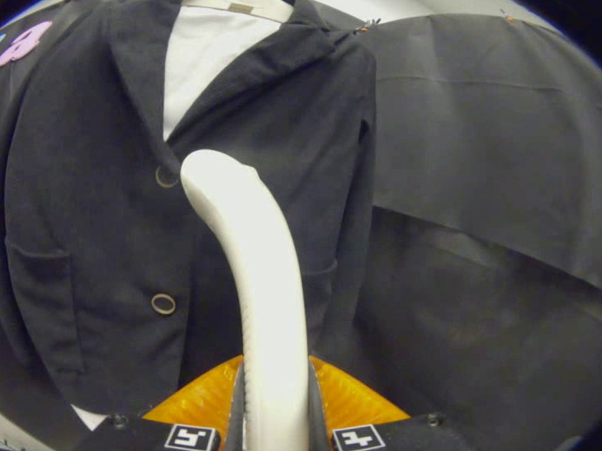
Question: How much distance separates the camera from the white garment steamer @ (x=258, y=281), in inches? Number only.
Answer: 4.5

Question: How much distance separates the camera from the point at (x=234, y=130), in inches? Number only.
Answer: 7.9

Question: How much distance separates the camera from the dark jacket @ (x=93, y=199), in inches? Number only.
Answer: 6.1

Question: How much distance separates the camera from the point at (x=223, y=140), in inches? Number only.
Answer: 7.8

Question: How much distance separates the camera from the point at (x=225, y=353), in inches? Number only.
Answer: 8.8

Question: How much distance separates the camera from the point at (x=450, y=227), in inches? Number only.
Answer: 16.8

